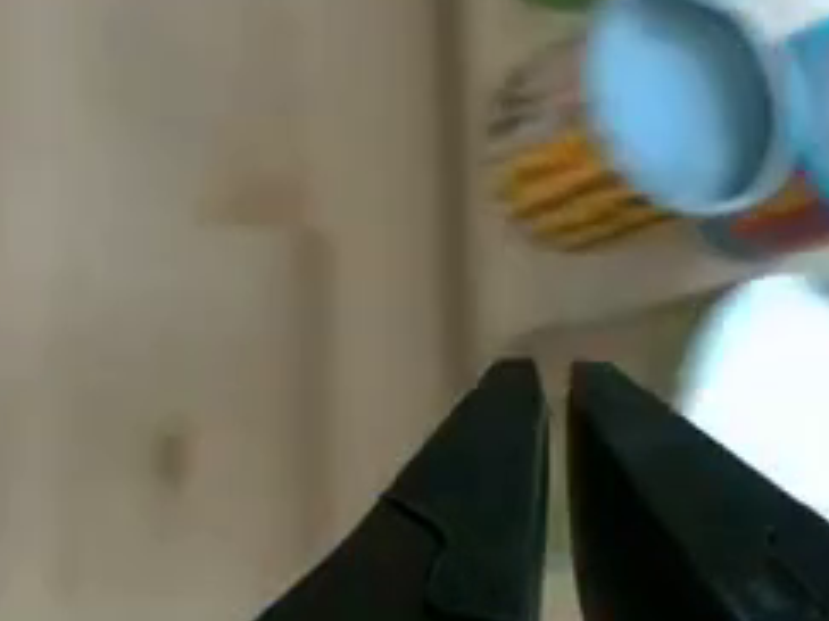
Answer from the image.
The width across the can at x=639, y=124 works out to 6 centimeters.
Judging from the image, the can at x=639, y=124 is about 8 centimeters long.
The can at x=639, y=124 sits 28 centimeters from the camera.
